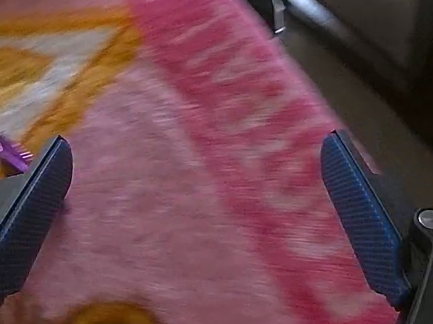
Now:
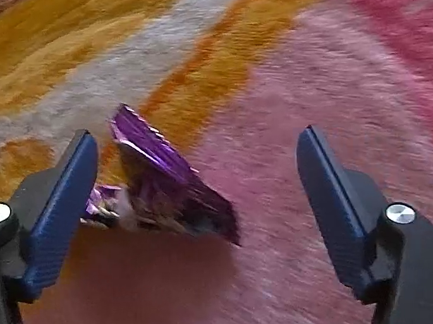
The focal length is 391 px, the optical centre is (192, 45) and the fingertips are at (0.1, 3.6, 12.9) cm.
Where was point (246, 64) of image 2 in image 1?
[82, 108]
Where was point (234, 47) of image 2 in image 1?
[77, 98]
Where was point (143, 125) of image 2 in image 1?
[20, 151]
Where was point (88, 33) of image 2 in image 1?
out of view
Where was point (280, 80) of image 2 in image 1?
[101, 116]
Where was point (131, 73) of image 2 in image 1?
[16, 120]
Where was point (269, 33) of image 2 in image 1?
[99, 87]
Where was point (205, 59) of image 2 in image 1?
[59, 107]
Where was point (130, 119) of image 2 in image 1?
[13, 148]
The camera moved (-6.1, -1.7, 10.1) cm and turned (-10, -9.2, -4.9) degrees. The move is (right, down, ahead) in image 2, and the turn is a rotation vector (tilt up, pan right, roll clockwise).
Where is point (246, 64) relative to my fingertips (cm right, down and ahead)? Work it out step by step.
Match in image 1: (82, 108)
Lens distortion: small
With the camera's turn undone = (82, 108) rotated by (10, 9.2, 4.9) degrees = (146, 32)
Shift in x = 146 − 246 = -100 px
Pixels from centre = 146 − 192 = -46 px
Depth = (focal length × move right − pixels from centre × move ahead) / shift = (391 × (-6.1) − (-46) × 10.1) / (-100) = (-2385.1 − (-464.6)) / (-100) = -1920.5 / (-100) = 19.2 cm
Right of the camera = (x − centre x) × depth / focal length = (246 − 192) × 19.2 / 391 = 2.7 cm
Down from the camera = (y − centre y) × depth / focal length = (64 − 45) × 19.2 / 391 = 0.9 cm
Offset = (right, down, depth) − fingertips = (2.7, 0.9, 19.2) − (0.1, 3.6, 12.9) = (2.6, -2.7, 6.3) cm
Between the fingers? no
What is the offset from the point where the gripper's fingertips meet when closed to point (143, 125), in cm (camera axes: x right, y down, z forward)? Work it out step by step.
Match in image 1: (20, 151)
Lens distortion: too large to triangulate
Depth ≈ 14.1 cm
Right of the camera = (x − centre x) × depth / focal length = (143 − 192) × 14.1 / 391 = -1.8 cm
Down from the camera = (y − centre y) × depth / focal length = (125 − 45) × 14.1 / 391 = 2.9 cm
Offset = (right, down, depth) − fingertips = (-1.8, 2.9, 14.1) − (0.1, 3.6, 12.9) = (-1.9, -0.7, 1.2) cm
Between the fingers? maybe
